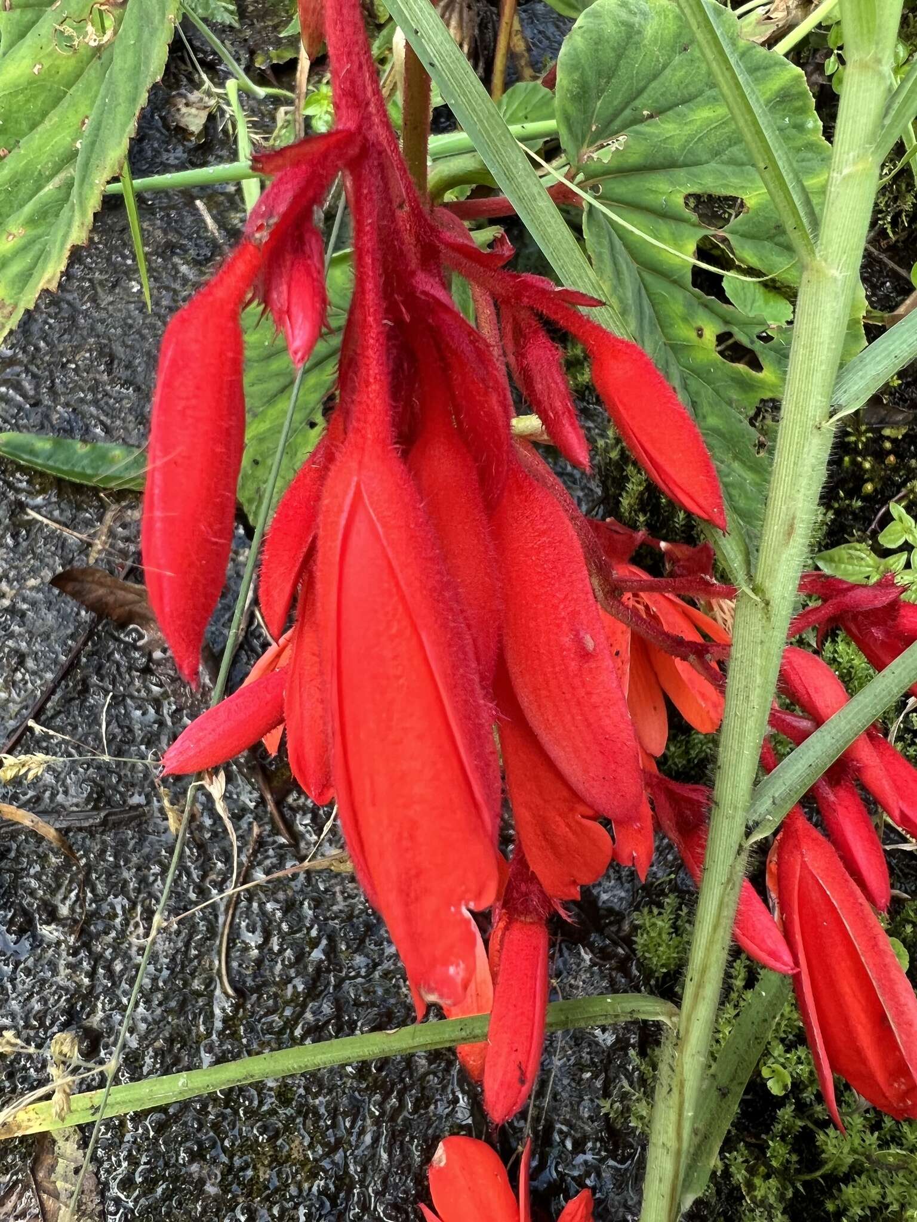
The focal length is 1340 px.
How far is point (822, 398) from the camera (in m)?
0.155
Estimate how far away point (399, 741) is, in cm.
12.7
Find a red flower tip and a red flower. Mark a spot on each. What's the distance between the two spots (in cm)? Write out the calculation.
Red flower tip: pixel (408, 720), depth: about 12.8 cm
Red flower: pixel (196, 457), depth: about 13.0 cm
Gap in the image plane: about 3.3 cm
Depth gap = 13.0 - 12.8 = 0.2 cm
Distance = sqrt(gap in the image plane^2 + depth gap^2) = sqrt(3.3^2 + 0.2^2) = 3.3 cm
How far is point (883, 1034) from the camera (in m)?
0.170
